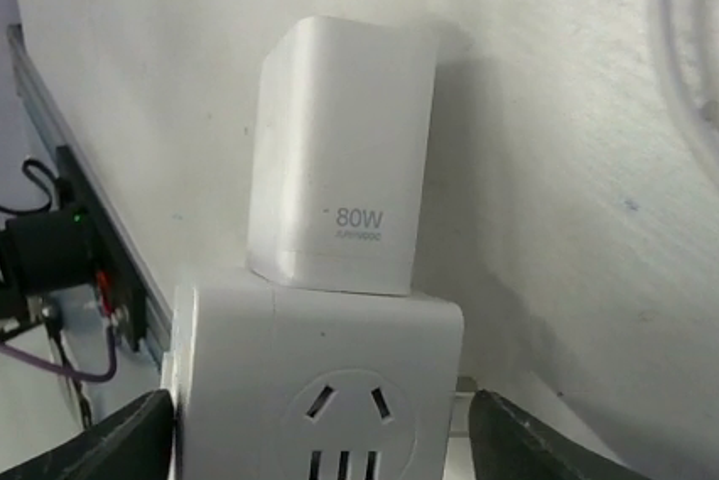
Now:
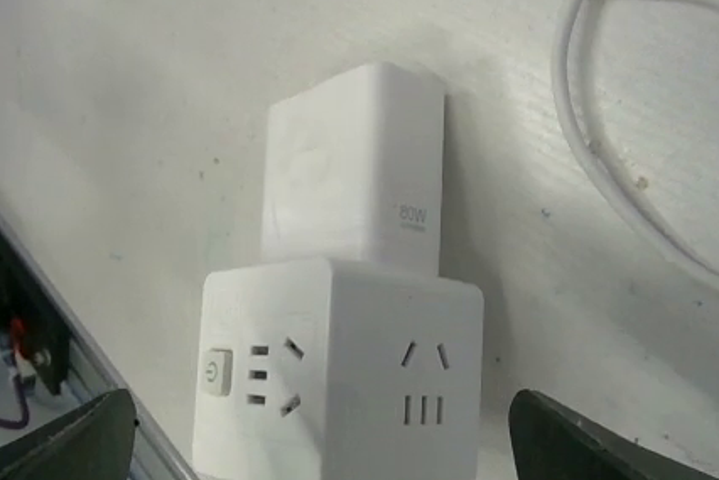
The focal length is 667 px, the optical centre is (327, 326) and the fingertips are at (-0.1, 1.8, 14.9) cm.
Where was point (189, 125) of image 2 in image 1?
[233, 72]
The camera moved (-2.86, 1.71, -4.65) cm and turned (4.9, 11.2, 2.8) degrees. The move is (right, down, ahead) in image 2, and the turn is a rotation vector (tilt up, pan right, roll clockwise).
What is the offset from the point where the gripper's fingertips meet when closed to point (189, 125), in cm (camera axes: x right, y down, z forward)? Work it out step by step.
Match in image 1: (233, 72)
Lens distortion: small
Without the rotation = (233, 72) rotated by (-4.9, -11.2, -2.8) degrees = (88, 133)
Shift in x = 88 − 189 = -101 px
Pixels from centre = 88 − 327 = -239 px
Depth = (focal length × move right − pixels from centre × move ahead) ÷ shift = (667 × (-2.86) − (-239) × (-4.65)) ÷ (-101) = (-1907.62 − 1111.35) ÷ (-101) = -3018.97 ÷ (-101) = 29.9 cm
Right of the camera = (x − centre x) × depth ÷ focal length = (189 − 327) × 29.9 ÷ 667 = -6.2 cm
Down from the camera = (y − centre y) × depth ÷ focal length = (125 − 326) × 29.9 ÷ 667 = -9.0 cm
From the fingertips = (right, down, depth) − fingertips = (-6.2, -9.0, 29.9) − (-0.1, 1.8, 14.9) = (-6.1, -10.8, 15.0) cm
Would the fingertips close on that exact spot? no
